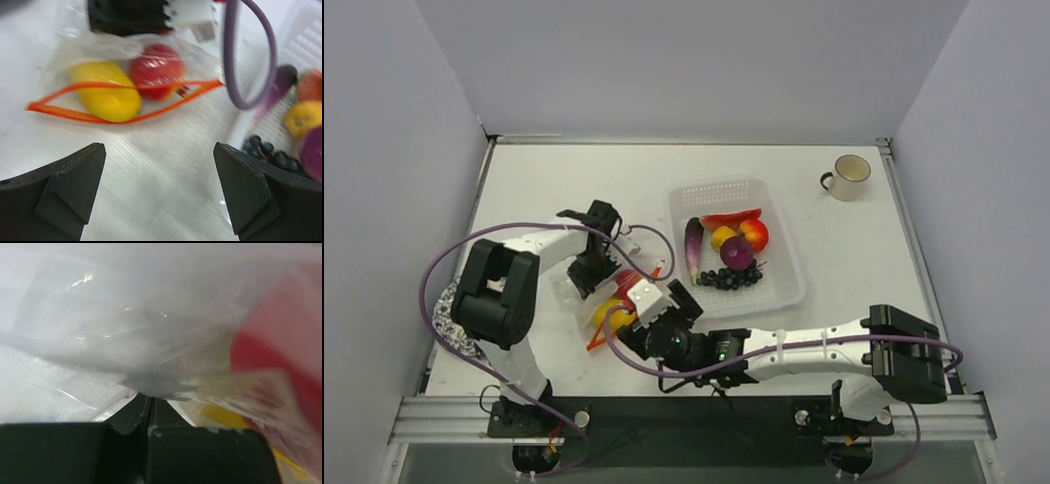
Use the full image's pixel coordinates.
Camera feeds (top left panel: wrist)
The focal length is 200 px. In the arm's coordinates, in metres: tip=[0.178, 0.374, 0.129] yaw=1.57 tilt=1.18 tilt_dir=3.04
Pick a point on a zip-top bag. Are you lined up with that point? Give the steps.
Zip-top bag: at (96, 47)
Going straight down, the gripper lands at: (135, 160)
Offset right in the image ≈ -0.058 m
Offset up in the image ≈ 0.118 m
Image right, in the arm's axes = (cos(yaw), sin(yaw)) = (cos(1.57), sin(1.57)) = (0.001, 1.000)
Image up, in the arm's axes = (-sin(yaw), cos(yaw)) = (-1.000, 0.001)
Move = offset right × image right + offset up × image up = -0.058 × (0.001, 1.000) + 0.118 × (-1.000, 0.001) = (-0.118, -0.058) m
Goal = tip + move = (0.178, 0.374) + (-0.118, -0.058) = (0.060, 0.316) m
Length of the move = √((-0.118)² + (-0.058)²) = 0.131 m
Lined up (within 0.02 m)? 0.131 ≥ 0.02, so no
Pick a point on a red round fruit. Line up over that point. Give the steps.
Red round fruit: at (157, 67)
Going straight down, the gripper lands at: (135, 160)
Offset right in the image ≈ 0.015 m
Offset up in the image ≈ 0.107 m
Image right, in the arm's axes = (cos(yaw), sin(yaw)) = (cos(1.57), sin(1.57)) = (0.001, 1.000)
Image up, in the arm's axes = (-sin(yaw), cos(yaw)) = (-1.000, 0.001)
Move = offset right × image right + offset up × image up = 0.015 × (0.001, 1.000) + 0.107 × (-1.000, 0.001) = (-0.107, 0.015) m
Goal = tip + move = (0.178, 0.374) + (-0.107, 0.015) = (0.071, 0.389) m
Length of the move = √((-0.107)² + 0.015²) = 0.108 m
Lined up already (within 0.02 m)? 0.108 ≥ 0.02, so no
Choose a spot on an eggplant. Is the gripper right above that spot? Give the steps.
Eggplant: at (280, 81)
Going straight down, the gripper lands at: (135, 160)
Offset right in the image ≈ 0.219 m
Offset up in the image ≈ 0.124 m
Image right, in the arm's axes = (cos(yaw), sin(yaw)) = (cos(1.57), sin(1.57)) = (0.001, 1.000)
Image up, in the arm's axes = (-sin(yaw), cos(yaw)) = (-1.000, 0.001)
Move = offset right × image right + offset up × image up = 0.219 × (0.001, 1.000) + 0.124 × (-1.000, 0.001) = (-0.124, 0.219) m
Goal = tip + move = (0.178, 0.374) + (-0.124, 0.219) = (0.054, 0.593) m
Length of the move = √((-0.124)² + 0.219²) = 0.252 m
Lined up (within 0.02 m)? 0.252 ≥ 0.02, so no
